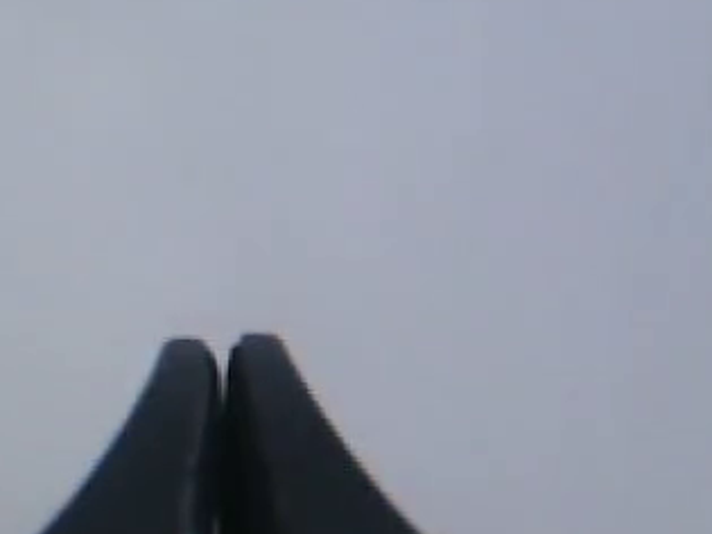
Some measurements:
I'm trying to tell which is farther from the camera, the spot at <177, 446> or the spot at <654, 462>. spot at <654, 462>
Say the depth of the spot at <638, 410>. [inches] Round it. 27
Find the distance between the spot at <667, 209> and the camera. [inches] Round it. 27
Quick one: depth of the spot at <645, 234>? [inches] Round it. 27
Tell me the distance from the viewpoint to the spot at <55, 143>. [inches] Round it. 26
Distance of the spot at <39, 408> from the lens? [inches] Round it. 26
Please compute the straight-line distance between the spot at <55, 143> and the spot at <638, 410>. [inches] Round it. 15
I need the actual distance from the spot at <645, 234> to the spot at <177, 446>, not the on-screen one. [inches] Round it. 25
